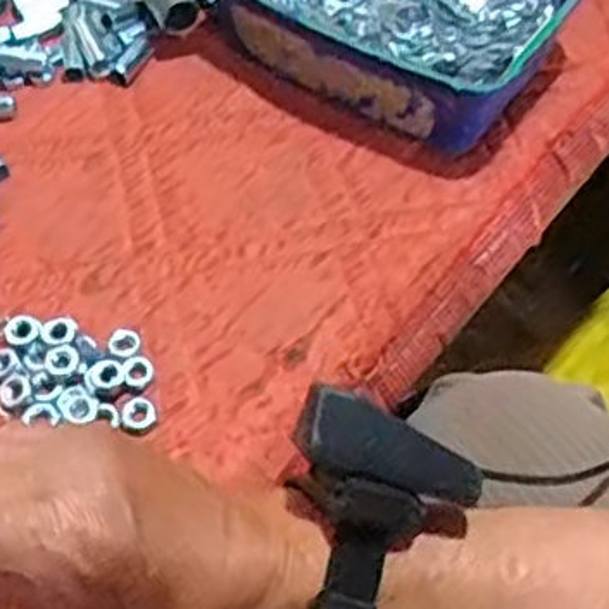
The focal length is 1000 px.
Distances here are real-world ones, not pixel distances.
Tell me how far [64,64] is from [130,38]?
45mm

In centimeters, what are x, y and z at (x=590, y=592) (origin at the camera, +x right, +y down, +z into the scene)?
(10.9, 11.0, 39.0)

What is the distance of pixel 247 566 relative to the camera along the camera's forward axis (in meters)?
0.370

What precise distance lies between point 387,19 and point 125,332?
0.260 m

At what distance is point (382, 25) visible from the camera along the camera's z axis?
608 millimetres

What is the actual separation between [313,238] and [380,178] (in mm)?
58

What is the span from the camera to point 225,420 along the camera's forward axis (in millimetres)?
480

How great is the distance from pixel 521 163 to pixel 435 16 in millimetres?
107

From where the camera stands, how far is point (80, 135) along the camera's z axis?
58.6 centimetres

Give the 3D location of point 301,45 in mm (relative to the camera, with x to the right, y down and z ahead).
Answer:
(-2, -149, 572)

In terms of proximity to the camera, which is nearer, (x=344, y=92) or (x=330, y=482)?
(x=330, y=482)

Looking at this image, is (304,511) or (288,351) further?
(288,351)

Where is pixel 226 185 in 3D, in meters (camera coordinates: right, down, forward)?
(-0.044, -0.067, 0.562)

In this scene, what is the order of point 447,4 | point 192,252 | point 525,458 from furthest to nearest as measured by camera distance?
point 447,4 → point 192,252 → point 525,458

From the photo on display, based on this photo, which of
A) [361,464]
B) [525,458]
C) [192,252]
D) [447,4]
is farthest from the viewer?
[447,4]

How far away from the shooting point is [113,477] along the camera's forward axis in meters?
0.346

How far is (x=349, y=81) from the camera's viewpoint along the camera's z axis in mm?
574

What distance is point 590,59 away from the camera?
629mm

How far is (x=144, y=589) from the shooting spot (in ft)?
1.140

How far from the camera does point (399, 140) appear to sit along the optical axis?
1.922ft

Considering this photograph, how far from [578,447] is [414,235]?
0.140 m

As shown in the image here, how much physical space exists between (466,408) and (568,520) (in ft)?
0.287
